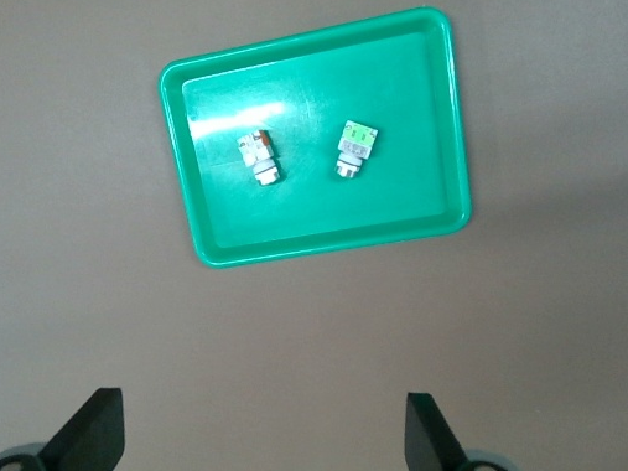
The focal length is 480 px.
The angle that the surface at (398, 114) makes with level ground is 1°.
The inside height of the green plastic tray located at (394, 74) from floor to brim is 2.4cm.
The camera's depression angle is 77°.
